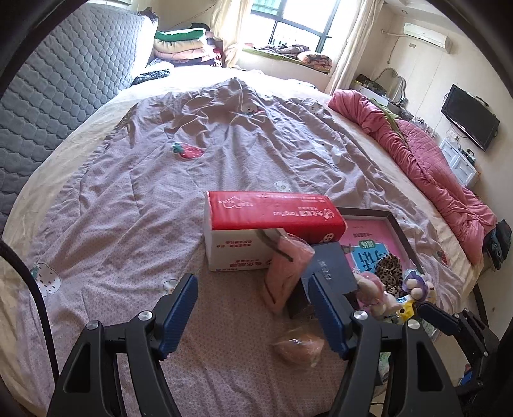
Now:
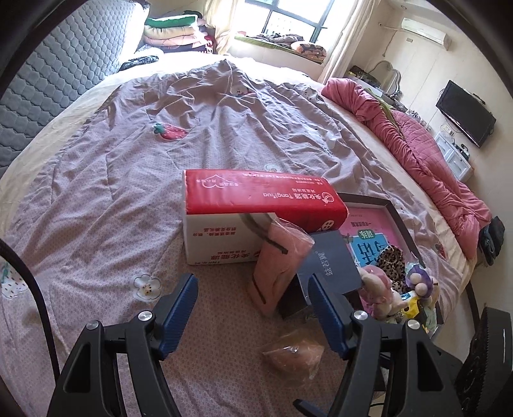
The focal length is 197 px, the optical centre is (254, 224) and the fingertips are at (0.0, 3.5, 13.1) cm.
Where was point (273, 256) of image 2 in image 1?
[281, 264]
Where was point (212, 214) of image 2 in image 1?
[232, 230]
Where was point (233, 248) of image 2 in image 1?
[248, 257]
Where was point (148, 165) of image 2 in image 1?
[171, 183]
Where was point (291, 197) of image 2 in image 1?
[296, 214]
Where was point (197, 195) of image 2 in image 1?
[220, 214]
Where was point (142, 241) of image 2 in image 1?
[169, 250]
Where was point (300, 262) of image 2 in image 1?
[303, 268]
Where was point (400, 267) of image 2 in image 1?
[398, 273]
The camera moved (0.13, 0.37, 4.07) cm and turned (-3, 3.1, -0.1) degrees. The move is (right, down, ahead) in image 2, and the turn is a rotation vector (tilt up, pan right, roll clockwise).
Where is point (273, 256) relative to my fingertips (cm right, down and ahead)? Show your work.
Same point in image 1: (281, 264)
Lens distortion: small
Without the rotation = (281, 264) rotated by (3, -3.1, 0.1) degrees = (270, 253)
Disparity in x = 270 − 273 = -3 px, too small to triangulate
Estimated depth ≈ 17.0 cm
Right of the camera = (x − centre x) × depth ÷ focal length = (273 − 254) × 17.0 ÷ 197 = 1.6 cm
Down from the camera = (y − centre y) × depth ÷ focal length = (256 − 224) × 17.0 ÷ 197 = 2.8 cm
Offset = (right, down, depth) − fingertips = (1.6, 2.8, 17.0) − (0.0, 3.5, 13.1) = (1.6, -0.7, 3.9) cm
Between the fingers? no
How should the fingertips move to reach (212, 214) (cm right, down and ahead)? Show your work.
Same point in image 1: (232, 230)
Lens distortion: small
Without the rotation = (232, 230) rotated by (3, -3.1, 0.1) degrees = (221, 220)
Disparity in x = 221 − 212 = 9 px, too small to triangulate
Estimated depth ≈ 15.7 cm
Right of the camera = (x − centre x) × depth ÷ focal length = (212 − 254) × 15.7 ÷ 197 = -3.3 cm
Down from the camera = (y − centre y) × depth ÷ focal length = (214 − 224) × 15.7 ÷ 197 = -0.8 cm
Offset = (right, down, depth) − fingertips = (-3.3, -0.8, 15.7) − (0.0, 3.5, 13.1) = (-3.3, -4.3, 2.6) cm
Between the fingers? no
